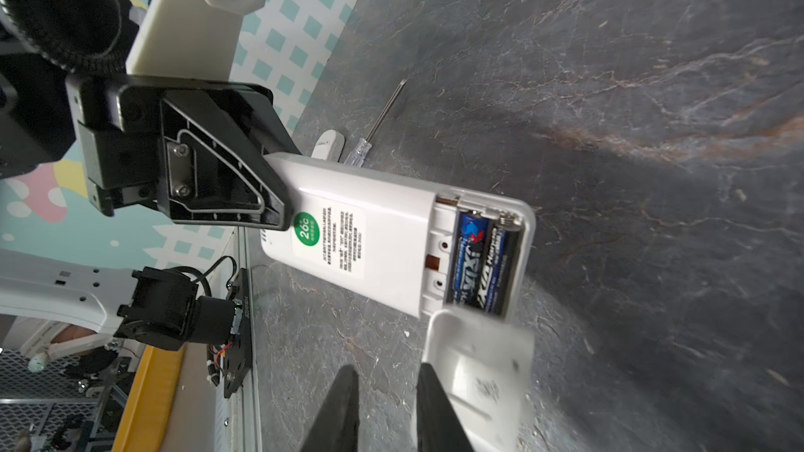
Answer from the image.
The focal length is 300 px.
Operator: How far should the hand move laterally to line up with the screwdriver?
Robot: 3.0 cm left.
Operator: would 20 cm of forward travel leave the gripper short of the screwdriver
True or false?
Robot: True.
